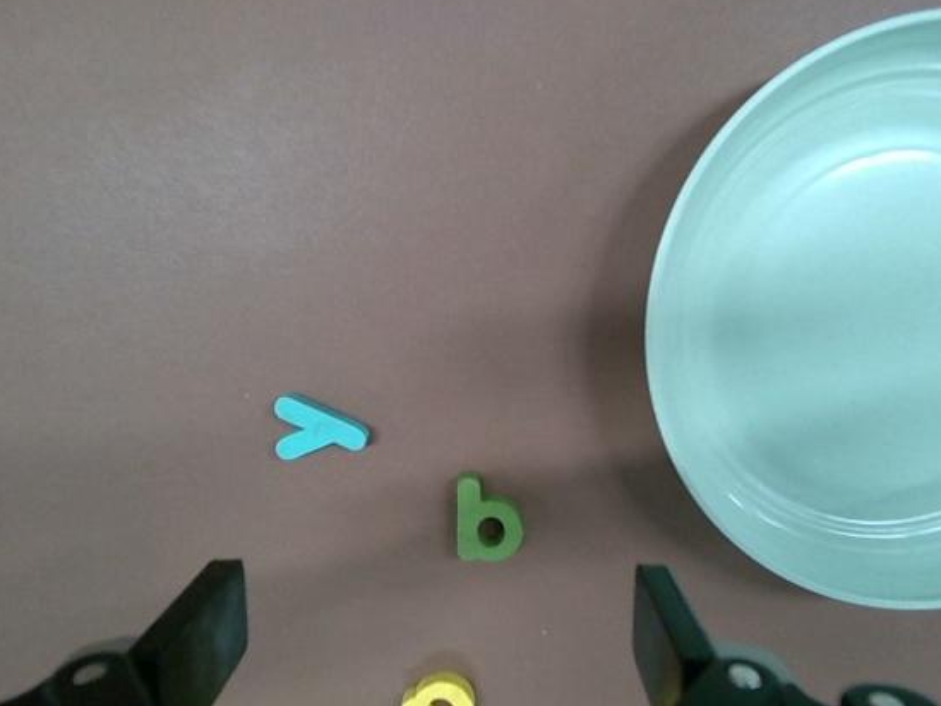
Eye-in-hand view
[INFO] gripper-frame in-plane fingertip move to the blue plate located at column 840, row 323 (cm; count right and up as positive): 14, 6
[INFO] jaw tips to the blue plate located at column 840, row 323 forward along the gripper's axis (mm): 80
